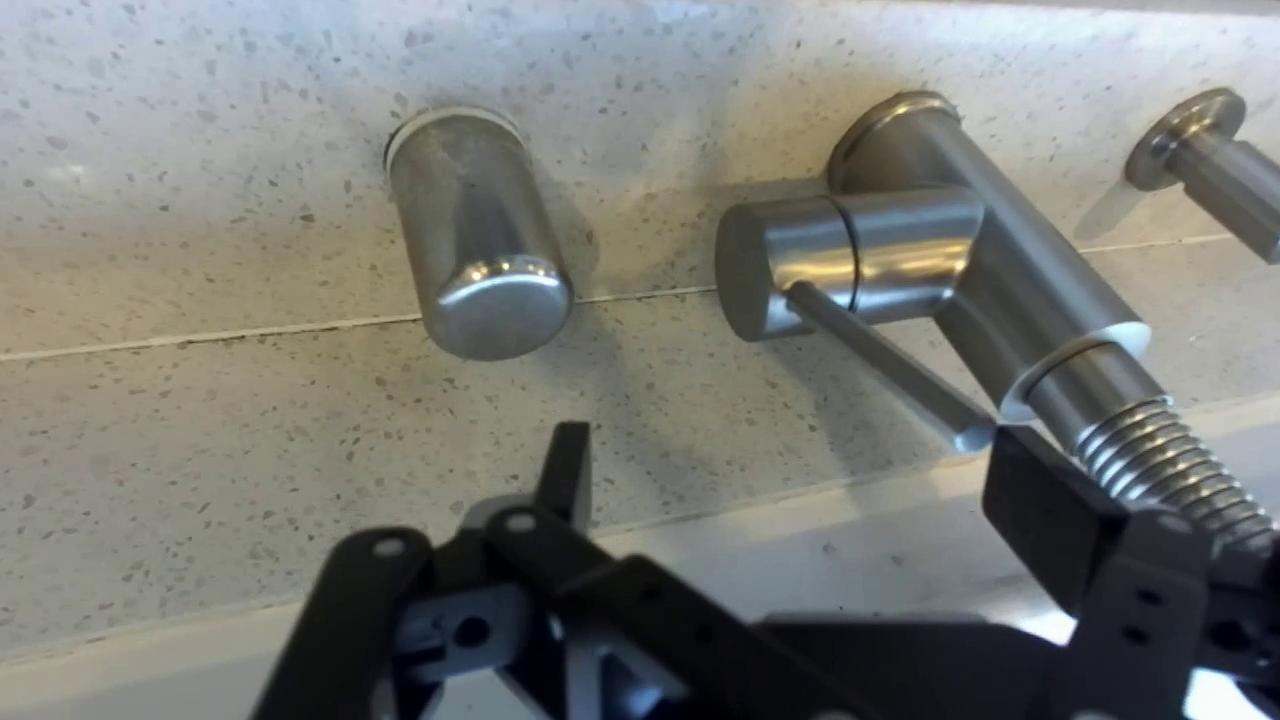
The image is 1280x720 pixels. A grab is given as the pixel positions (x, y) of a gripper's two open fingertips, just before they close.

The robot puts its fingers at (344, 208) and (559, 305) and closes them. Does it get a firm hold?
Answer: Yes

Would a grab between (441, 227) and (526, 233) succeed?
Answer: No

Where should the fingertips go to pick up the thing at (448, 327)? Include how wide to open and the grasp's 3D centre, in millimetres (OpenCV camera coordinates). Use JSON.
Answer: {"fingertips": [[371, 262], [587, 217]], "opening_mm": 64, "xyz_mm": [-48, -36, 216]}

